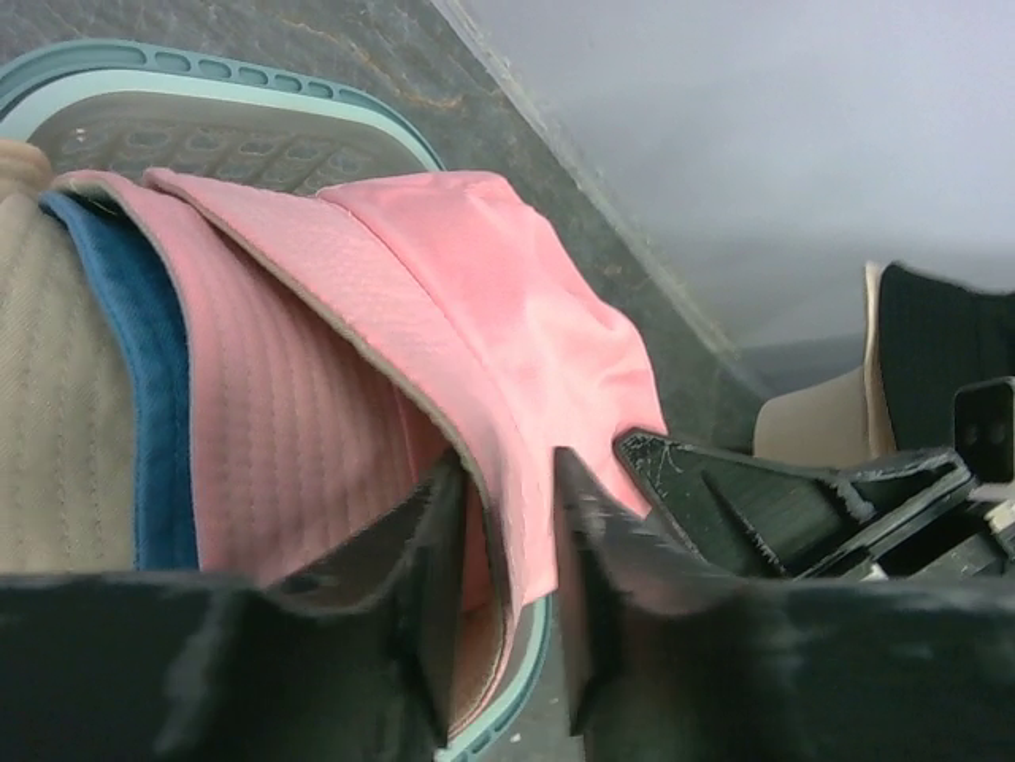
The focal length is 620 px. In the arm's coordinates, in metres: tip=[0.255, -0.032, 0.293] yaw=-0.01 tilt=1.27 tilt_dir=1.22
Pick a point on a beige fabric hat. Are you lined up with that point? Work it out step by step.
Beige fabric hat: at (833, 424)
Where the gripper would land, going straight down: (126, 501)
Offset right in the picture ≈ 0.327 m
Offset up in the picture ≈ 0.049 m
Picture right, in the arm's axes = (cos(yaw), sin(yaw)) = (cos(-0.01), sin(-0.01)) = (1.000, -0.010)
Picture up, in the arm's axes = (-sin(yaw), cos(yaw)) = (0.010, 1.000)
Move = offset right × picture right + offset up × picture up = 0.327 × (1.000, -0.010) + 0.049 × (0.010, 1.000) = (0.327, 0.046) m
Target = tip + move = (0.255, -0.032) + (0.327, 0.046) = (0.582, 0.014) m
Length of the move = √(0.327² + 0.046²) = 0.330 m
Lined up (within 0.02 m)? 0.330 ≥ 0.02, so no
